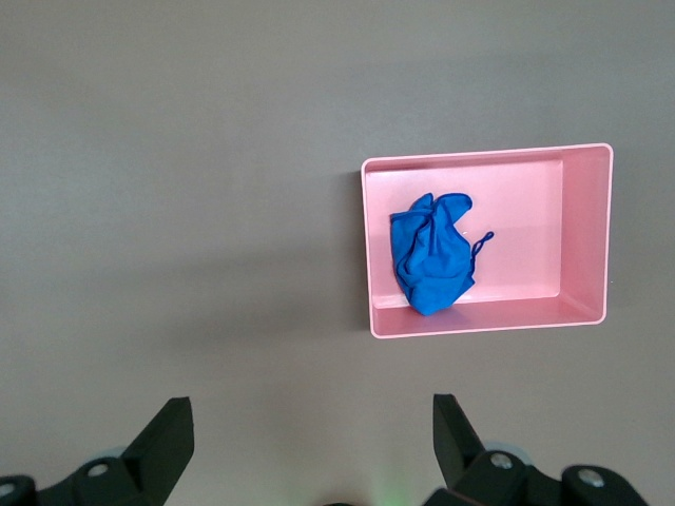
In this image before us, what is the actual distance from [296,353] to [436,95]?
449mm

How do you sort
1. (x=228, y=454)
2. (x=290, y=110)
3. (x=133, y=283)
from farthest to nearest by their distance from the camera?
(x=228, y=454), (x=133, y=283), (x=290, y=110)

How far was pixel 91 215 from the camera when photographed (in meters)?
0.62

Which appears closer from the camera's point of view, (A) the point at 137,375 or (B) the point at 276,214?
(B) the point at 276,214

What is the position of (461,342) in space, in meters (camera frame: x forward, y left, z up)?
(0.655, -0.195, -0.141)

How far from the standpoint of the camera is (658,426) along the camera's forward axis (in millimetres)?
679

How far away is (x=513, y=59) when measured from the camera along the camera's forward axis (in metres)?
0.58

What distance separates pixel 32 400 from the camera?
0.68m

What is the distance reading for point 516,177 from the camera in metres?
0.61

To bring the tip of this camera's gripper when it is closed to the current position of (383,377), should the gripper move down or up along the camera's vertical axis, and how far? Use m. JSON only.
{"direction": "down", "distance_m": 0.142}

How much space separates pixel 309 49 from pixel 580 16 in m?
0.38

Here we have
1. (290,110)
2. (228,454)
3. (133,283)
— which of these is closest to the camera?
(290,110)

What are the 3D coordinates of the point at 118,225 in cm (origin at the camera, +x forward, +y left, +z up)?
(62.4, 34.1, 4.6)

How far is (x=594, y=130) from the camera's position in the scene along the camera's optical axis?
1.952 feet

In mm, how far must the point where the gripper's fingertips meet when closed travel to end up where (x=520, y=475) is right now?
85

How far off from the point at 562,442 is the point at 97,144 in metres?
0.89

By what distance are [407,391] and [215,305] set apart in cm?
34.2

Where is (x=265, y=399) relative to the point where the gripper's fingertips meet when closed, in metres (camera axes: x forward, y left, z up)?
(0.511, 0.113, -0.180)

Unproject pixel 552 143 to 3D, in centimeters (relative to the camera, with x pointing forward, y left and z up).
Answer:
(60.0, -31.4, 16.4)

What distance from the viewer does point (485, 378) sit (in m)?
0.67

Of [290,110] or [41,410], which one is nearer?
[290,110]

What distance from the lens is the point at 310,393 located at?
26.46 inches

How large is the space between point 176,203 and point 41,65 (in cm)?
27.0

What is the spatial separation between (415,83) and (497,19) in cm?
14.3

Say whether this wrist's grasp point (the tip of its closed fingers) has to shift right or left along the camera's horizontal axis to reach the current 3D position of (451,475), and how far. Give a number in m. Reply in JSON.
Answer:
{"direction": "right", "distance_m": 0.045}

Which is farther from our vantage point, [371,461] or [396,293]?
[371,461]

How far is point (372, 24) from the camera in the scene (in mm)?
572
